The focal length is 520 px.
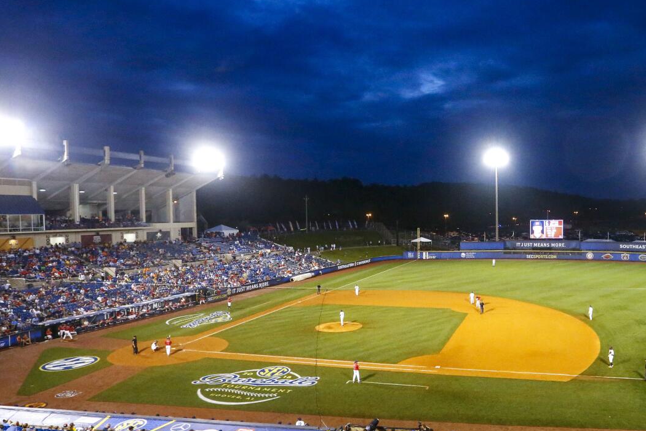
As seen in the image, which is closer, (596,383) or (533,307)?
(596,383)

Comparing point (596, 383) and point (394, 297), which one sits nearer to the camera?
point (596, 383)

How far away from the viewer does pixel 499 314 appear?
36.7 m

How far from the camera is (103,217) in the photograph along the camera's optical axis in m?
58.9

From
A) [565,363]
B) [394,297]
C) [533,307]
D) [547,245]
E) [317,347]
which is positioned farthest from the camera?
[547,245]

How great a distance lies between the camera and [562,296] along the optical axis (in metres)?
42.7

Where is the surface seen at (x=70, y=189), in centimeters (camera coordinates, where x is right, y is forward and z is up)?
(-2567, 5449, 257)

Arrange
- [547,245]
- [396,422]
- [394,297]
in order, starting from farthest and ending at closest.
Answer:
[547,245], [394,297], [396,422]

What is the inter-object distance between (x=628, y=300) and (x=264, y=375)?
99.3 ft

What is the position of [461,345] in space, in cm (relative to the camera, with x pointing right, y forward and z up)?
(791, 2921, -747)

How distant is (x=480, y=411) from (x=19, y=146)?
41.1 m

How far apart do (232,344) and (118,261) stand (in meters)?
23.3

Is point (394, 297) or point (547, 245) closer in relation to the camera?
point (394, 297)

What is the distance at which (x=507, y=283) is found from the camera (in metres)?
51.3

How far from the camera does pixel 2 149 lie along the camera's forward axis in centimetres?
4347

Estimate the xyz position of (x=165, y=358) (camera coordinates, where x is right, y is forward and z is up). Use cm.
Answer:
(-870, 2902, -795)

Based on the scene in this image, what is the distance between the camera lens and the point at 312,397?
73.9ft

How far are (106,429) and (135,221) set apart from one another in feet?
152

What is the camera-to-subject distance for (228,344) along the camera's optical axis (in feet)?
104

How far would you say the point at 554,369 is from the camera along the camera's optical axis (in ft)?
81.2

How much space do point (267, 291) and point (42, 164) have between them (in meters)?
23.4

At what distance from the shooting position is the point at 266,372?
1024 inches

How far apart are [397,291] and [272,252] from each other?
26003 mm
